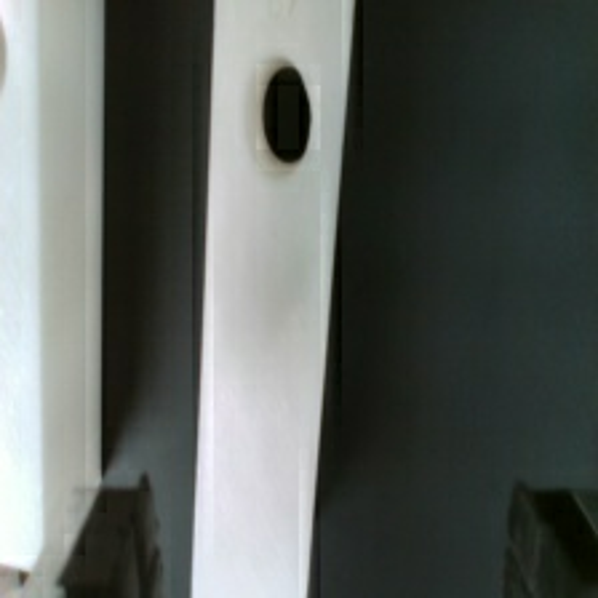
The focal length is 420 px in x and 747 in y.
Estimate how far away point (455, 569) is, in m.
0.140
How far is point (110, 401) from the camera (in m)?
0.139
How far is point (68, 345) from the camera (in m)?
0.120
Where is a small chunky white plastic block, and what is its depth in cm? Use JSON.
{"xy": [52, 52], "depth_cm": 10.5}
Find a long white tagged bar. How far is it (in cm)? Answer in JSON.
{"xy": [270, 220], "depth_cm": 9.9}
